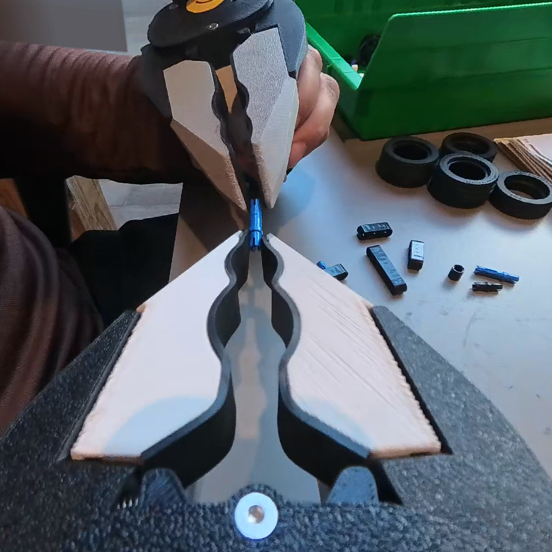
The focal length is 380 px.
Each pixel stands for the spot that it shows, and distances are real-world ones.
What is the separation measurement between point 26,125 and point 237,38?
0.21 meters

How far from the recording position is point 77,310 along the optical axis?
10.44 inches

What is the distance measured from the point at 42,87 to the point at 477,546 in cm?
37.1

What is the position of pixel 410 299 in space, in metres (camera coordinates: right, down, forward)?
(0.081, 0.014, 0.232)

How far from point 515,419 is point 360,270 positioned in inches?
4.43

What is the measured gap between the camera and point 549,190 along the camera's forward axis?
28.5cm

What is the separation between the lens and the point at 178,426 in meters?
0.07

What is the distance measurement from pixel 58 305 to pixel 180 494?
23.8cm

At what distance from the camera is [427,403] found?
0.07m

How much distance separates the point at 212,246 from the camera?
25.9cm

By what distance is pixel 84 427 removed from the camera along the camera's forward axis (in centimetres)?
6.6

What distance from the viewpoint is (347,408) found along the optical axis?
0.235 ft

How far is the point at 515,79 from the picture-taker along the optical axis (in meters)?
0.34

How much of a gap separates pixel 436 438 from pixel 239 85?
0.17m

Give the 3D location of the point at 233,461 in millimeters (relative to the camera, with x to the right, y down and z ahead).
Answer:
(-19, 83, 169)

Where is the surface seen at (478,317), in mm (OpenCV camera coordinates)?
(117, 24, 225)

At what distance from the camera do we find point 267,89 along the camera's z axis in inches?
6.68
